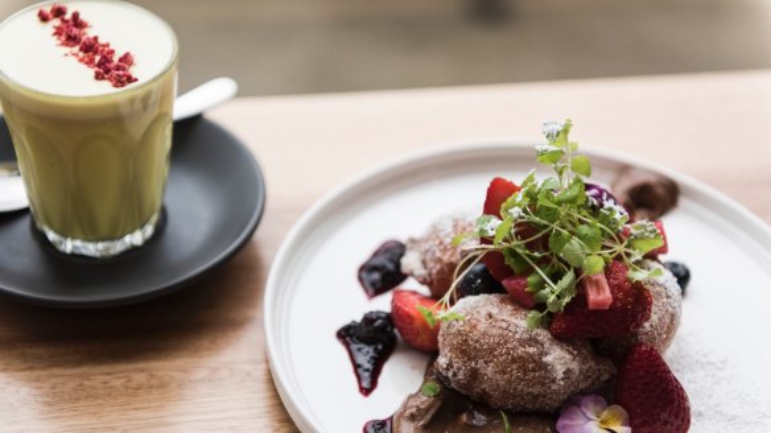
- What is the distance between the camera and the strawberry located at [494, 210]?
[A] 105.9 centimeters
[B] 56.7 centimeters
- [B] 56.7 centimeters
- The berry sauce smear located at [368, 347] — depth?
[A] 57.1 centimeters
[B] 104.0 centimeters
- [A] 57.1 centimeters
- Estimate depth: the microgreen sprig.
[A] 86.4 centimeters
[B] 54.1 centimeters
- [B] 54.1 centimeters
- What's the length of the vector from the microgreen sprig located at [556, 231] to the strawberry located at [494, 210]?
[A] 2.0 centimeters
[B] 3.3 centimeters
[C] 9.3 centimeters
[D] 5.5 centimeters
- [B] 3.3 centimeters
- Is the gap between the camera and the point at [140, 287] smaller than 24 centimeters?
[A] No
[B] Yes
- [A] No
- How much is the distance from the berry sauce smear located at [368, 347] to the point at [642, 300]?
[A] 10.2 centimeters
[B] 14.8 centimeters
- [A] 10.2 centimeters
